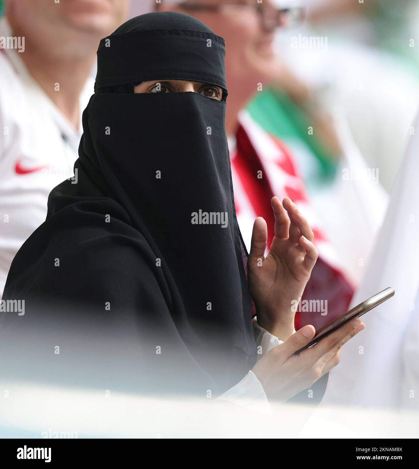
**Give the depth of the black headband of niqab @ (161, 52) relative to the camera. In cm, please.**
about 104.0 centimeters

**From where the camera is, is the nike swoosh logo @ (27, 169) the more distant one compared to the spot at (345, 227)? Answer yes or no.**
no

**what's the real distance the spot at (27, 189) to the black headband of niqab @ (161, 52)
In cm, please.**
about 54.5 centimeters

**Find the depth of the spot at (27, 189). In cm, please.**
about 148.6 centimeters

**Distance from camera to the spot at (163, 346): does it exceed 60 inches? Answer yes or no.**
no

